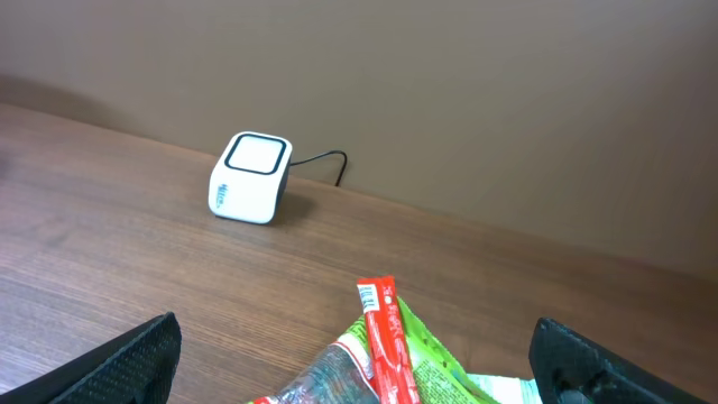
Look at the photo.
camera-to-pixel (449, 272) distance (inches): 18.6
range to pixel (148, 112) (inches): 26.4
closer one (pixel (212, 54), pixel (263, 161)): pixel (263, 161)
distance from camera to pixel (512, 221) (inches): 24.2
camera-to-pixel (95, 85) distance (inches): 26.4
